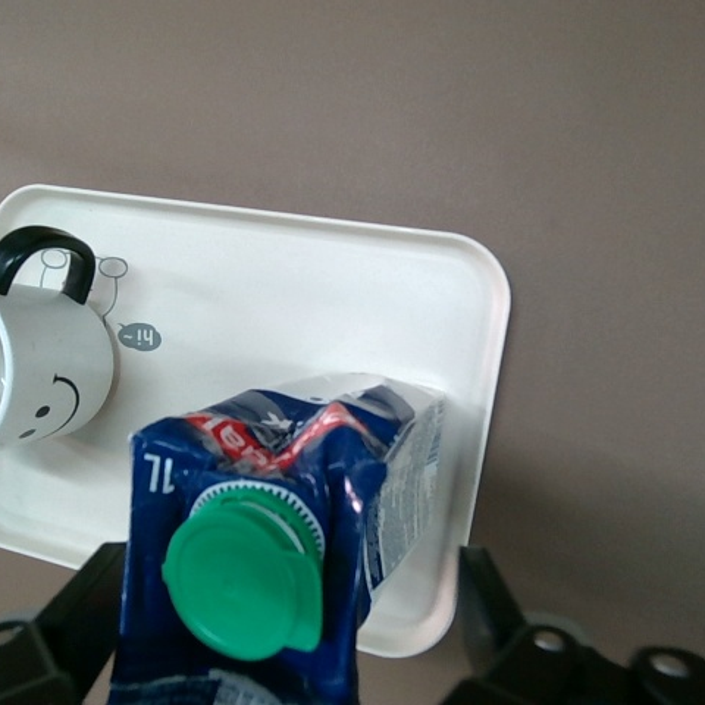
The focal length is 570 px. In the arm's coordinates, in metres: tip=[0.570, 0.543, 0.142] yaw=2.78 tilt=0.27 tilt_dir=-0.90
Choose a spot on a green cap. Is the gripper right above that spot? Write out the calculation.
Green cap: pixel (241, 569)
Spot straight below the gripper: (301, 561)
Offset right in the picture ≈ 0.004 m
Offset up in the picture ≈ 0.018 m
Picture right, in the arm's axes = (cos(yaw), sin(yaw)) = (cos(2.78), sin(2.78)) = (-0.935, 0.354)
Picture up, in the arm's axes = (-sin(yaw), cos(yaw)) = (-0.354, -0.935)
Move = offset right × picture right + offset up × picture up = 0.004 × (-0.935, 0.354) + 0.018 × (-0.354, -0.935) = (-0.010, -0.015) m
Target = tip + move = (0.570, 0.543) + (-0.010, -0.015) = (0.560, 0.528) m
Length of the move = √((-0.010)² + (-0.015)²) = 0.018 m
Lined up (within 0.02 m)? 0.018 < 0.02, so yes
